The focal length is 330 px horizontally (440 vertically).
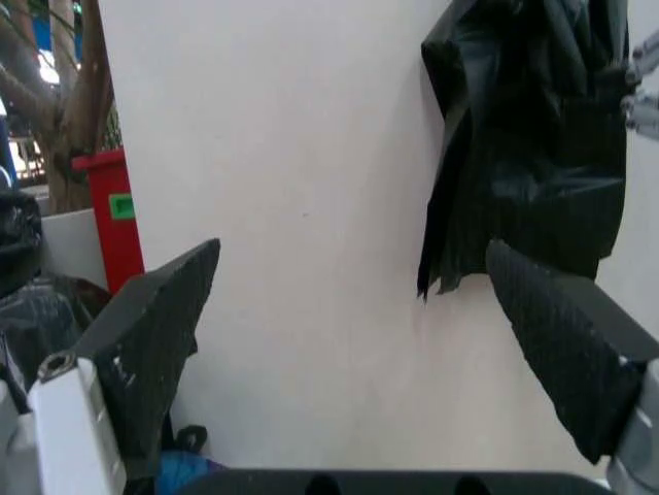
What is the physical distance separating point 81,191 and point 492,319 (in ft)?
3.111

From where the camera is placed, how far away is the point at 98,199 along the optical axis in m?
0.676

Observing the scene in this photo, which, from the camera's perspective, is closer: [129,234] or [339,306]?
[339,306]

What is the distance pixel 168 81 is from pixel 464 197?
0.426 metres

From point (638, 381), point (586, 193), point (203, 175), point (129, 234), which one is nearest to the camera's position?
point (638, 381)

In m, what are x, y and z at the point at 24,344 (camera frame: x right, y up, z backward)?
(-0.373, -0.090, -0.410)

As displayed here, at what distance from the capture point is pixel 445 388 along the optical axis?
582 mm

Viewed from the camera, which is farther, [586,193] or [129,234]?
[129,234]

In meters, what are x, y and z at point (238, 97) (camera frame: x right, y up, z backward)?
(-0.126, 0.161, -0.476)

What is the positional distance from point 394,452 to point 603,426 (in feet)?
1.950

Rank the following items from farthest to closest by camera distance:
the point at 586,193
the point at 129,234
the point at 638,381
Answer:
the point at 129,234, the point at 586,193, the point at 638,381

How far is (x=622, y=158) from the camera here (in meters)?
0.401

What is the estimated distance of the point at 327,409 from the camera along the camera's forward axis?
1.934 feet

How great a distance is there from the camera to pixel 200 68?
18.39 inches

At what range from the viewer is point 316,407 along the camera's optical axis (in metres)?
0.589

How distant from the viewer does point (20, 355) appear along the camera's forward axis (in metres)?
0.401

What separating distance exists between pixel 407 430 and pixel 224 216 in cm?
42.3

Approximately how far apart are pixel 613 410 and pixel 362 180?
444 mm

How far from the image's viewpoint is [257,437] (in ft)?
1.976

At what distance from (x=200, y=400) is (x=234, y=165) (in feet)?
1.041

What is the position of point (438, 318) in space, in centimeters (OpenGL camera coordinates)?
(18.5, -8.7, -55.4)

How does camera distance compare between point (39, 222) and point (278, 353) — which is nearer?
point (278, 353)

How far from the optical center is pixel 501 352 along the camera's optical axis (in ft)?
1.861
